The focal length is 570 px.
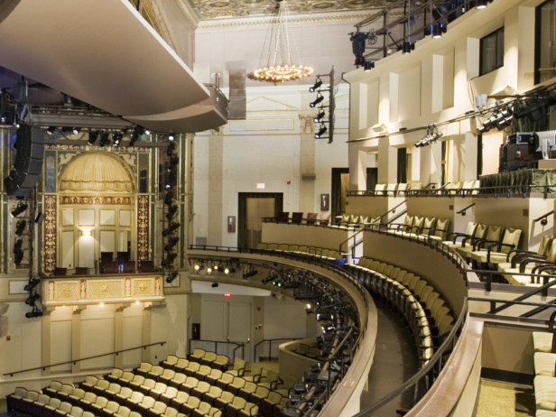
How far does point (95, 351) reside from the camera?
15.2 m

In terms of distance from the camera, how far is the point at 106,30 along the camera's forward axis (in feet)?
23.1

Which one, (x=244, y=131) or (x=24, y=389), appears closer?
(x=24, y=389)

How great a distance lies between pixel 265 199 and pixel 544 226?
10.8 m

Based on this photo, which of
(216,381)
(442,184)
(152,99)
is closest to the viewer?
(152,99)

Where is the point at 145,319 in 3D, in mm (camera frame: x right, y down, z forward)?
(-3889, 3255, 16326)

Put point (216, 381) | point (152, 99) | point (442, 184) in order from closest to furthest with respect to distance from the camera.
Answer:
point (152, 99) → point (216, 381) → point (442, 184)

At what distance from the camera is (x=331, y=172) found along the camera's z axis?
64.1 feet

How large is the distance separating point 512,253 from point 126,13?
19.3 ft

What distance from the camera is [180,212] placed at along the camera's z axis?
17248 millimetres

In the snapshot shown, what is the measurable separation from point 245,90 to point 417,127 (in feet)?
17.2

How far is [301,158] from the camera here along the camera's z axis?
1928 centimetres

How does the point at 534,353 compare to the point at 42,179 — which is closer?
the point at 534,353

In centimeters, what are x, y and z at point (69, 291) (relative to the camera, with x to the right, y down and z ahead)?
(-552, 223, 1435)

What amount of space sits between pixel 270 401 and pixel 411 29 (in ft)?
37.0

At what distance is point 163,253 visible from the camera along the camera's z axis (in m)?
17.0

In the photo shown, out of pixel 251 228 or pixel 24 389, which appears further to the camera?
pixel 251 228

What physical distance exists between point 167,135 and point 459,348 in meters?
13.8

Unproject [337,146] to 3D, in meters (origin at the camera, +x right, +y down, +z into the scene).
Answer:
(1.64, -1.99, 19.52)

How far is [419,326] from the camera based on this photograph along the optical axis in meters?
7.22

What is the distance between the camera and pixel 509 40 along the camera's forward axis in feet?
42.3

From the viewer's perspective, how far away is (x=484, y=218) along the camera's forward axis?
11168 millimetres

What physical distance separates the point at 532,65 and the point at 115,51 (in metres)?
8.19
